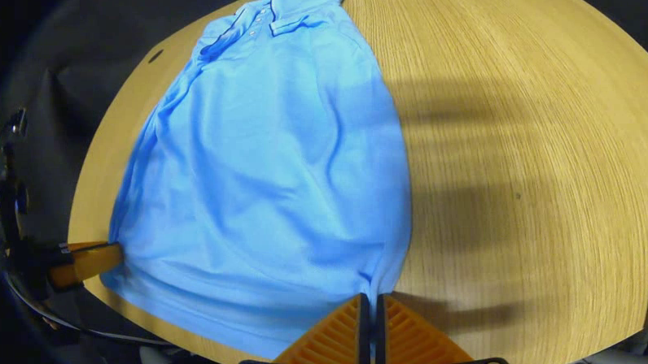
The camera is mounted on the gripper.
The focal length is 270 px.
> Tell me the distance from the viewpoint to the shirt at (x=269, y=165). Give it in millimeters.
189 millimeters
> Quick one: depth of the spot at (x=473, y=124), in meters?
0.153 meters
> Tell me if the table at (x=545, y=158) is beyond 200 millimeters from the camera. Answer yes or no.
no
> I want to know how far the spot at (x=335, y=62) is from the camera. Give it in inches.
8.3 inches
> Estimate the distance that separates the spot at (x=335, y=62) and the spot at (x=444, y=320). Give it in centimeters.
23.7 centimeters
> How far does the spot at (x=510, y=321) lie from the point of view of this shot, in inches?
3.9 inches
